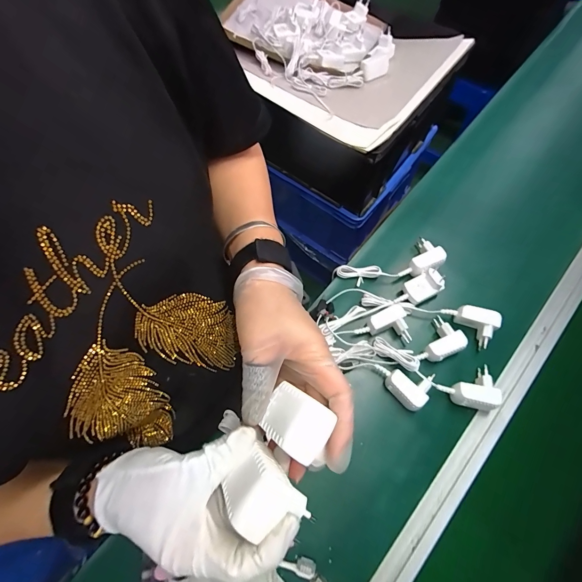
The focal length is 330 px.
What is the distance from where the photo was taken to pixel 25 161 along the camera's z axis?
152 millimetres

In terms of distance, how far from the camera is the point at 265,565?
191 mm

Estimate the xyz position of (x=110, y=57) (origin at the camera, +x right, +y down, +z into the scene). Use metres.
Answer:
(-0.090, -0.116, 0.162)

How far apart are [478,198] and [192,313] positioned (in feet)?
2.246

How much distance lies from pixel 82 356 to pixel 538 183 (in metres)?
0.855

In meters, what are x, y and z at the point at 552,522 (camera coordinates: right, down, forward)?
(0.405, 0.358, 0.505)

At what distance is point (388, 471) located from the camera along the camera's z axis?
47.0cm

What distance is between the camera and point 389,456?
0.481 metres

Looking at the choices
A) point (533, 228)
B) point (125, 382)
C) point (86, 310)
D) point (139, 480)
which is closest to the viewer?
point (86, 310)

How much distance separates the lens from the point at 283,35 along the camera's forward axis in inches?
30.05

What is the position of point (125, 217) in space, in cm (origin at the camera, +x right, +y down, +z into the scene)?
(-9.5, -4.2, 18.6)

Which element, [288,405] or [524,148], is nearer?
[288,405]

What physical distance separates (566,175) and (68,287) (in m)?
0.884

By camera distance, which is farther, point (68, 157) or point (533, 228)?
point (533, 228)

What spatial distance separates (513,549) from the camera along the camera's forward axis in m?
0.499

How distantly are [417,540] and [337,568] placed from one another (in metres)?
0.113

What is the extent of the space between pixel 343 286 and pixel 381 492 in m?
0.324

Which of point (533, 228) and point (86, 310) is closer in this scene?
point (86, 310)

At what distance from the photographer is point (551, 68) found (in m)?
0.799

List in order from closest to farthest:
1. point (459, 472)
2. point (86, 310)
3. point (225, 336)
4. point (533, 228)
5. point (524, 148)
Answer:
1. point (86, 310)
2. point (225, 336)
3. point (459, 472)
4. point (533, 228)
5. point (524, 148)

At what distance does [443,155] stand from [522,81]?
12.57 inches

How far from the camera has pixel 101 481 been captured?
230 millimetres

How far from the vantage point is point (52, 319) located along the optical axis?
17.9 centimetres
